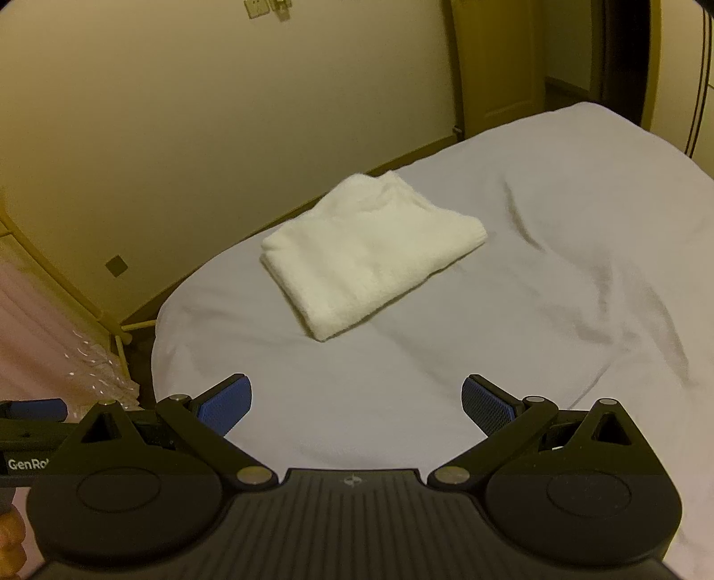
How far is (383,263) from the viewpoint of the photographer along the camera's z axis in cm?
48.2

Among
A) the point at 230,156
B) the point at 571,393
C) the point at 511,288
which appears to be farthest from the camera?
the point at 230,156

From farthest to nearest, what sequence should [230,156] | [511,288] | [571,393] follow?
[230,156]
[511,288]
[571,393]

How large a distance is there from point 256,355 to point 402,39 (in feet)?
4.26

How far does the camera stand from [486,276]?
495 mm

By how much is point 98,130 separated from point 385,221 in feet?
3.50

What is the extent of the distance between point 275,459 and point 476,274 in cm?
40.3

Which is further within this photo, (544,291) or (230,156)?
(230,156)

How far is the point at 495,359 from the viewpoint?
42.4 centimetres

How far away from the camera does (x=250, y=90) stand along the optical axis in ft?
3.17

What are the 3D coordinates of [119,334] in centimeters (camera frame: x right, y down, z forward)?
(-101.0, 12.7, 118.3)

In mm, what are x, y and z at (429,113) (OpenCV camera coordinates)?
(358, -893, 1342)

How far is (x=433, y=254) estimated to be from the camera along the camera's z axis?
49.7 cm

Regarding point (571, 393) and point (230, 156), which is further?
point (230, 156)

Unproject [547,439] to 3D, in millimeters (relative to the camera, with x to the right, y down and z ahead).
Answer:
(54, 37, 75)

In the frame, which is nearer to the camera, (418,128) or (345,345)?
(345,345)

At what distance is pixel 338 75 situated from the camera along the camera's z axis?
41.23 inches

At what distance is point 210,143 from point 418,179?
0.85 m

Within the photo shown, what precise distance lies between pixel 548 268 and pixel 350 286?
12.80 inches

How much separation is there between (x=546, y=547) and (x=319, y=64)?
1336 mm

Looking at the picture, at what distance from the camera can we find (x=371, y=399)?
0.43 m

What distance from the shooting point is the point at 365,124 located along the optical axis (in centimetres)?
127.1

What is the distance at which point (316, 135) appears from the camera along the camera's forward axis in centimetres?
122.2
